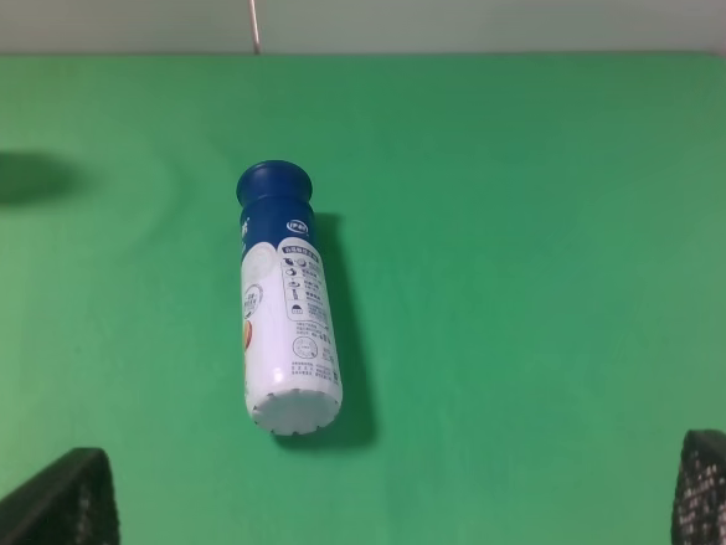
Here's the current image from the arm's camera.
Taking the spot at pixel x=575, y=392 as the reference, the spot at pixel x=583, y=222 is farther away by 98mm.
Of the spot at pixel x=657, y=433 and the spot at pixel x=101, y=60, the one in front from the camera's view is the spot at pixel x=657, y=433.
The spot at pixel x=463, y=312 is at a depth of 459mm.
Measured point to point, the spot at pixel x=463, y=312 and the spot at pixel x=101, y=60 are 389mm apart.
